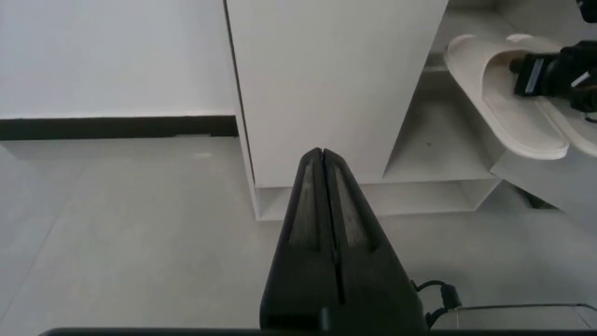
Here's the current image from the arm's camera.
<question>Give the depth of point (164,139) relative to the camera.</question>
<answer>56.1 cm.</answer>
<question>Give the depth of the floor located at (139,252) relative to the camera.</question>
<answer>44.0 cm.</answer>
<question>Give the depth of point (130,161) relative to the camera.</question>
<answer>53.2 cm.</answer>
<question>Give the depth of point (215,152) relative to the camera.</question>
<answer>55.1 cm.</answer>
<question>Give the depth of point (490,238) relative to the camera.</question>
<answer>47.8 cm.</answer>
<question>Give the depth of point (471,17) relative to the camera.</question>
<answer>44.4 cm.</answer>
